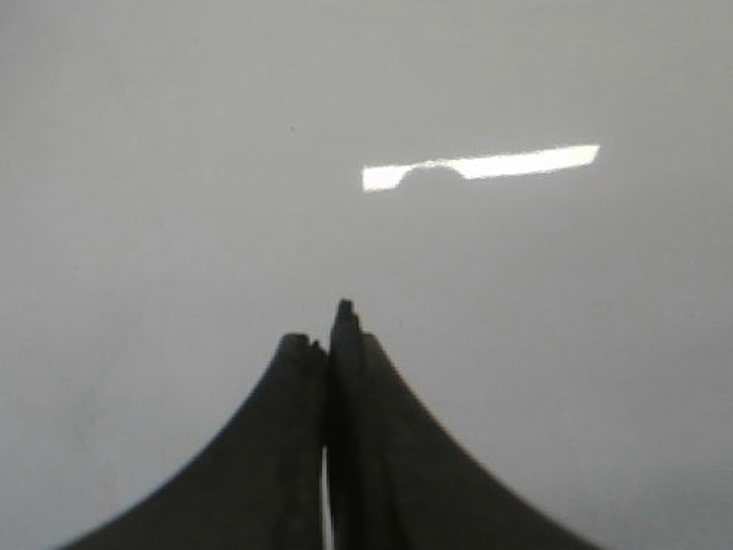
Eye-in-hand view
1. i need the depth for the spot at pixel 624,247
16 inches
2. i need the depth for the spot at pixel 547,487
16 inches
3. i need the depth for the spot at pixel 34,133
16 inches
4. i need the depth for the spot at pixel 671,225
16 inches
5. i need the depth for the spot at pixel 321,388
4 inches
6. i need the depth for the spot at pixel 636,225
16 inches
